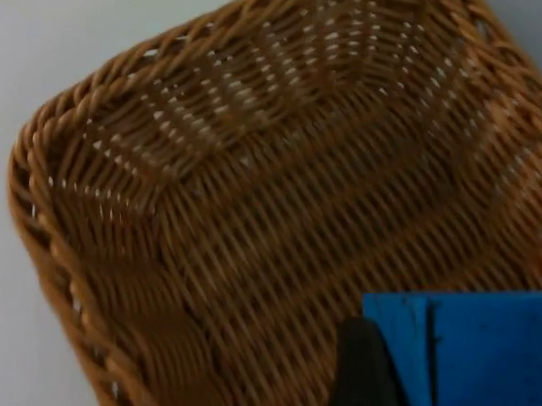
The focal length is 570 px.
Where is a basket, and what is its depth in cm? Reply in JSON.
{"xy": [343, 135], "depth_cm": 26.2}
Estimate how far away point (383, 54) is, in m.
0.262
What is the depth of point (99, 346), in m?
0.173
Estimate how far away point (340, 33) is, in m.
0.248
